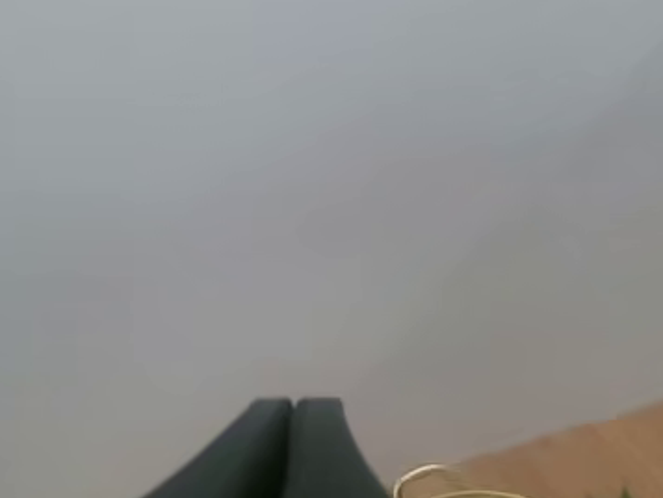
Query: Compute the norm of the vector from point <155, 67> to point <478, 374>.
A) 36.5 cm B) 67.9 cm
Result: A
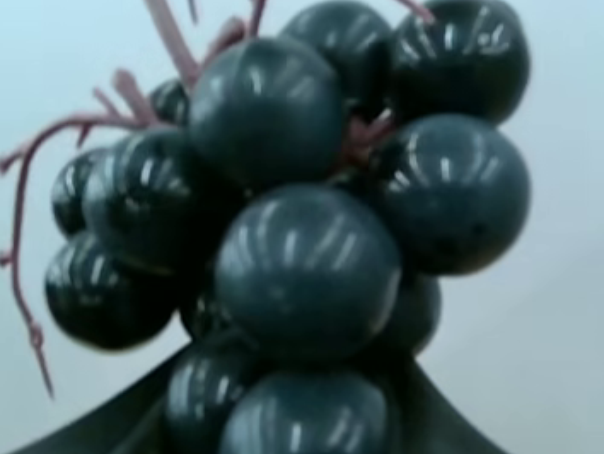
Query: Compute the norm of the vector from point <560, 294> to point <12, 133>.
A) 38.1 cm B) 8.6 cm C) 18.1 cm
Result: A
